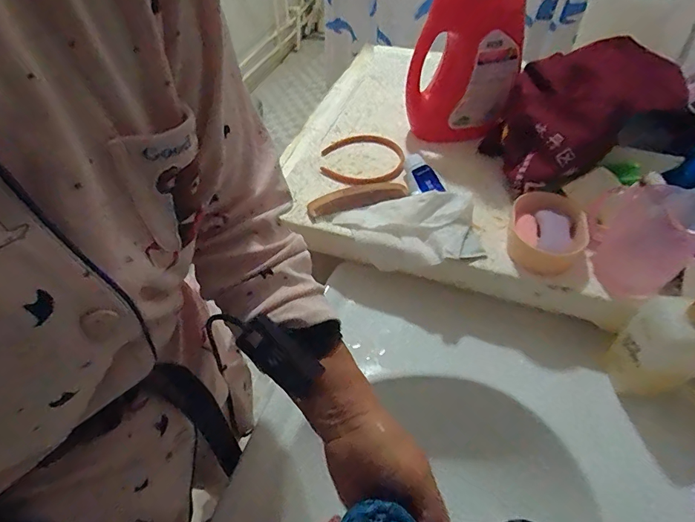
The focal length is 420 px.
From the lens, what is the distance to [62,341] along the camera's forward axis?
179 mm

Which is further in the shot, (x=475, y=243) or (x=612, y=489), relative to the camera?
(x=475, y=243)

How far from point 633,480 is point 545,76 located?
1.798 ft

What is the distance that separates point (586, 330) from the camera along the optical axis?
0.576 metres

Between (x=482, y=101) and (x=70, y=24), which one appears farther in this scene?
(x=482, y=101)

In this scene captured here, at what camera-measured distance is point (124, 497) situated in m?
0.324

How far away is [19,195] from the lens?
0.158 meters

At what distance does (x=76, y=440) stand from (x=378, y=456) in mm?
223

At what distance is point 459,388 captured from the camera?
0.554 m

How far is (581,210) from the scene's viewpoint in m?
0.569

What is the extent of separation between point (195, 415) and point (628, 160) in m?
0.615

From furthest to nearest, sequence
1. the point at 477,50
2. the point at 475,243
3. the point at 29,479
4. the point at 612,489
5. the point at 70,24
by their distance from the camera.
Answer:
the point at 477,50 → the point at 475,243 → the point at 612,489 → the point at 29,479 → the point at 70,24

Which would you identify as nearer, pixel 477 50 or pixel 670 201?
pixel 670 201

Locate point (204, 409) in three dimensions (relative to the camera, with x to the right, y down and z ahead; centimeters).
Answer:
(-13.3, 13.7, 38.0)

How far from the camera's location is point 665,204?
0.524 m

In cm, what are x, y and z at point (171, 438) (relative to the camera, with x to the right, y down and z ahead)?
(-15.1, 15.1, 34.6)

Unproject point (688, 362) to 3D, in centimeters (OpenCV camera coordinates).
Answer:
(33.5, 10.0, 44.3)

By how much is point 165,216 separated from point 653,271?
1.775 ft

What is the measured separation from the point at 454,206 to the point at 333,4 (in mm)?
1142

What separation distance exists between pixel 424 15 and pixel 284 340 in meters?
1.291

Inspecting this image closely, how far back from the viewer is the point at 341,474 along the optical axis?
1.134ft

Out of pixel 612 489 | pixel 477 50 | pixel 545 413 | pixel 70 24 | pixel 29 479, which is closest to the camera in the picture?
pixel 70 24

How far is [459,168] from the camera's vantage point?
695 mm
